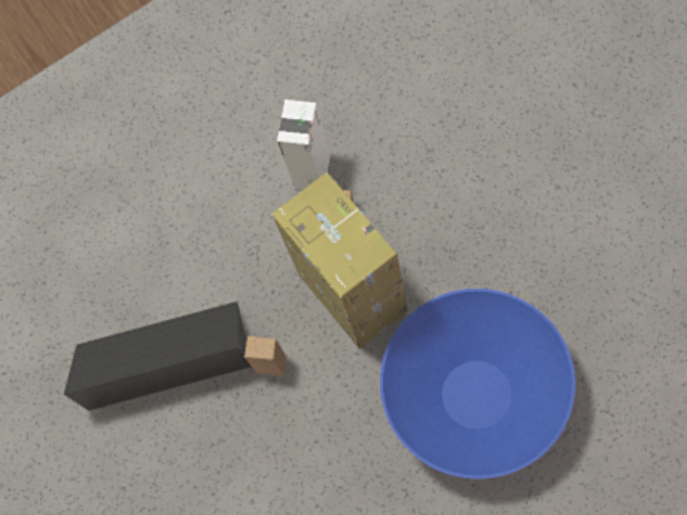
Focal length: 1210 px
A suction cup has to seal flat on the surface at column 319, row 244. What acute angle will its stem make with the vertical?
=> 0 deg.
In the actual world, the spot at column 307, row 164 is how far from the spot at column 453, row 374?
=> 0.22 metres.
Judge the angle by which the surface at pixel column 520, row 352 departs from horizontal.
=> 44 deg.
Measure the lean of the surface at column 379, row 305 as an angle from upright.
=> 0 deg.
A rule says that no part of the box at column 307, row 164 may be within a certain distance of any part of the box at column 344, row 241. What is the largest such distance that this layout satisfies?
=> 0.05 metres.
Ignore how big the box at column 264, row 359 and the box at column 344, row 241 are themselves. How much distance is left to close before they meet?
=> 0.05 metres.
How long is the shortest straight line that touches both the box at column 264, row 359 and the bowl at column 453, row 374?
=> 0.09 metres.
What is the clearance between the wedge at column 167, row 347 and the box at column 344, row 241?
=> 0.06 metres.
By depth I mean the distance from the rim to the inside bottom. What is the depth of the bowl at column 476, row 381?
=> 0.05 metres.
